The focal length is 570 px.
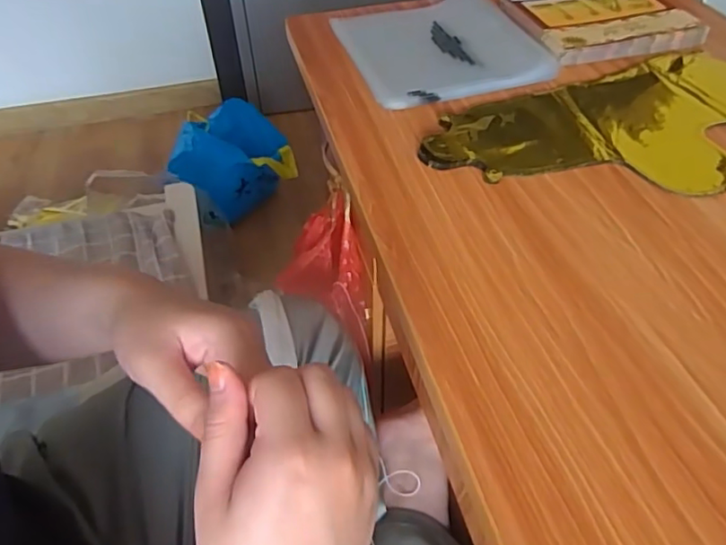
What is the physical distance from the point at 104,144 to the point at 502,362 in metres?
1.87

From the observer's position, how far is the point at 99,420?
539 mm

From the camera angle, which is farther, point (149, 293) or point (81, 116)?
point (81, 116)

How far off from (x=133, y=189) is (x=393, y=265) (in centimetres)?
107.4

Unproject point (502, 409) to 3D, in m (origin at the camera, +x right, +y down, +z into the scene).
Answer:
(0.087, 0.084, 0.357)

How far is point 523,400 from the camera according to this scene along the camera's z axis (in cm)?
36.0

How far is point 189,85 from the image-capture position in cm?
188.0

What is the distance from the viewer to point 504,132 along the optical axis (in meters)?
0.54

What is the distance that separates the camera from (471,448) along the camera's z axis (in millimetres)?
342

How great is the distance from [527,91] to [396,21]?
21.2cm

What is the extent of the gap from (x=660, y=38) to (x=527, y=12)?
0.512 ft

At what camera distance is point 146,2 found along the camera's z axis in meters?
1.74

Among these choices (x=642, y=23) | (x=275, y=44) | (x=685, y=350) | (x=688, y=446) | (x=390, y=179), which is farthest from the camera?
(x=275, y=44)

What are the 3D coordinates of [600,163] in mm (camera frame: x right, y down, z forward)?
(219, -101, 511)

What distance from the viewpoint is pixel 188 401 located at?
297 mm

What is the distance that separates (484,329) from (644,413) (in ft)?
0.36

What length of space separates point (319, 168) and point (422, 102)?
55.98 inches

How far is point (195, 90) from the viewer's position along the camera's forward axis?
6.184 feet

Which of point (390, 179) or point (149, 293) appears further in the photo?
point (390, 179)

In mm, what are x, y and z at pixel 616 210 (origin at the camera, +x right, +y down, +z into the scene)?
(215, -54, 474)

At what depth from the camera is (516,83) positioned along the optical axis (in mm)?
597

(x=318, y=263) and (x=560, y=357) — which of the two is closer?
(x=560, y=357)

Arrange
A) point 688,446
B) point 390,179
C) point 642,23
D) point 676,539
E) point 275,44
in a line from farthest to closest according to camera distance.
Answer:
1. point 275,44
2. point 642,23
3. point 390,179
4. point 688,446
5. point 676,539
